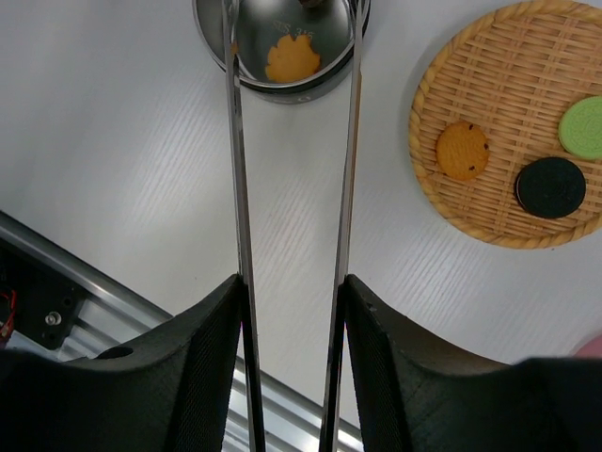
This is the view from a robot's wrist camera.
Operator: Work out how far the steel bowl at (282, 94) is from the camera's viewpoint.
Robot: The steel bowl at (282, 94) sits about 259 mm away.
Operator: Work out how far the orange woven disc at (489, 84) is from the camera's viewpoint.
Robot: The orange woven disc at (489, 84) sits about 276 mm away.
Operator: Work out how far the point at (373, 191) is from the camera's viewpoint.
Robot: The point at (373, 191) sits about 308 mm away.
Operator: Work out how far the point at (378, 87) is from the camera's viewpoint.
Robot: The point at (378, 87) sits about 297 mm away.
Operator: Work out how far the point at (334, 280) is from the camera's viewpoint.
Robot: The point at (334, 280) sits about 320 mm away.
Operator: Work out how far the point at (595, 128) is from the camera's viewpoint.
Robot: The point at (595, 128) sits about 264 mm away.
